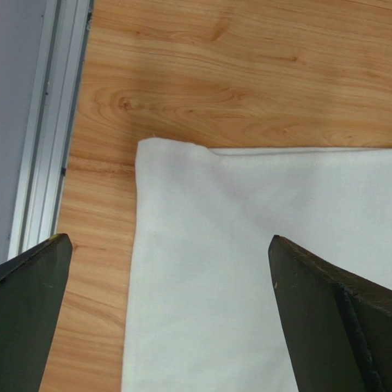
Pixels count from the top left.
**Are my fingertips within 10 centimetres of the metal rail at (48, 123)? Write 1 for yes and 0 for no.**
0

